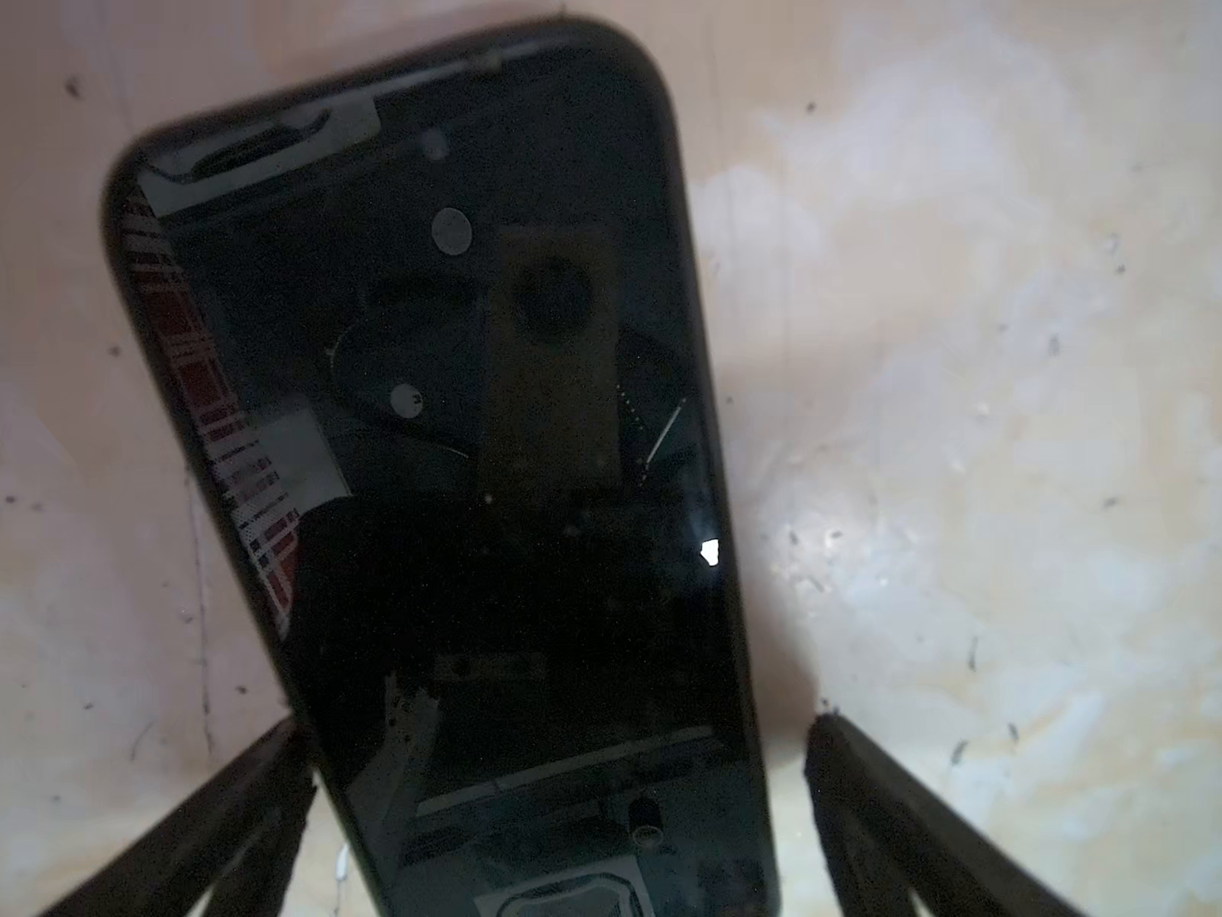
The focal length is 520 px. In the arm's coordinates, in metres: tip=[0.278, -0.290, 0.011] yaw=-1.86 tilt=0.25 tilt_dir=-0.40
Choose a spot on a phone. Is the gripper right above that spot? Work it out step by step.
Phone: pixel (399, 250)
Where the gripper would land: (556, 747)
Gap right in the picture ~ -0.023 m
Gap up in the picture ~ 0.081 m
Picture right, in the arm's axes = (cos(yaw), sin(yaw)) = (cos(-1.86), sin(-1.86)) = (-0.285, -0.958)
Picture up, in the arm's axes = (-sin(yaw), cos(yaw)) = (0.958, -0.285)
Move = gap right * picture right + gap up * picture up = -0.023 * (-0.285, -0.958) + 0.081 * (0.958, -0.285) = (0.084, -0.001) m
Target = tip + move = (0.278, -0.290) + (0.084, -0.001) = (0.362, -0.291) m
Length of the move = sqrt(0.084**2 + (-0.001)**2) = 0.084 m
Lined up (within 0.02 m)? 0.084 >= 0.02, so no
